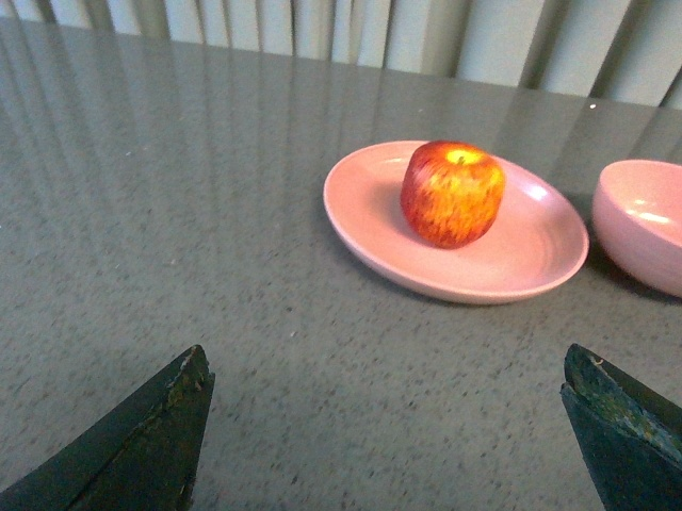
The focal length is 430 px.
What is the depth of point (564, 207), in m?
0.333
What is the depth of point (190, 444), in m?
0.088
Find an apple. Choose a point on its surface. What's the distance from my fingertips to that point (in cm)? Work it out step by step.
Where the fingertips would meet: at (378, 351), depth ≈ 10.2 cm
Apple: at (453, 194), depth ≈ 27.1 cm
Ahead = object depth − fingertip depth = 27.1 − 10.2 = 16.9 cm
Right of the fingertips ≈ 6.3 cm
Down from the fingertips ≈ -6.4 cm
Distance = √(ahead² + right² + down²) = √(16.9² + 6.3² + (-6.4)²) = 19.1 cm
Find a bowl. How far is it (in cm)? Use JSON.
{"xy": [642, 224], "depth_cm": 26.4}
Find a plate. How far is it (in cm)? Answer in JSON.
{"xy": [362, 203], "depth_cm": 34.0}
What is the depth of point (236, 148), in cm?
41.3
